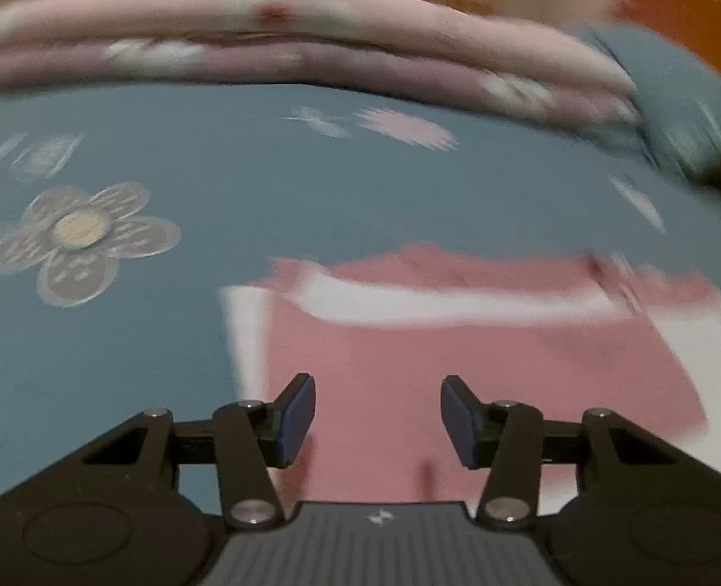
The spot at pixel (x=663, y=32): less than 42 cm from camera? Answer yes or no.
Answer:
no
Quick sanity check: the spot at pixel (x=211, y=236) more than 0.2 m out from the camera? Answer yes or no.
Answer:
yes
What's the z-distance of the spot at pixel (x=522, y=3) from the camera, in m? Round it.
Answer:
about 1.89 m
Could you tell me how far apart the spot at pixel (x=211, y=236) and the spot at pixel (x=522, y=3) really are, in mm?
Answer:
about 2436 mm
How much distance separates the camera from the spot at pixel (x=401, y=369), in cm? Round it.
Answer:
about 24 cm
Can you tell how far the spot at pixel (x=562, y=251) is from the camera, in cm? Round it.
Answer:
about 42 cm
